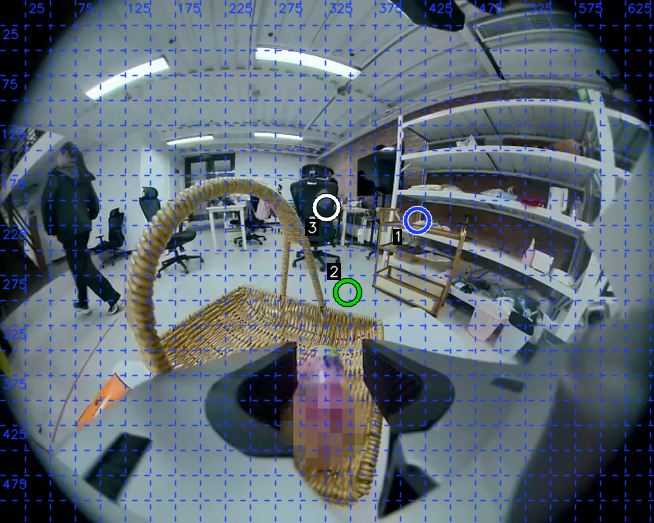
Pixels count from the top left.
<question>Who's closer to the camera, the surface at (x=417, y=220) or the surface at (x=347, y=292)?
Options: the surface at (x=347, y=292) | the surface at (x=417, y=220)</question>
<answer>the surface at (x=347, y=292)</answer>
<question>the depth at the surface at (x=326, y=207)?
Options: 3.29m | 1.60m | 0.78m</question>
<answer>1.60m</answer>
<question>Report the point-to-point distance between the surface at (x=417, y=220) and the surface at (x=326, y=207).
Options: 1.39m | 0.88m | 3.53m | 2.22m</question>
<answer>1.39m</answer>
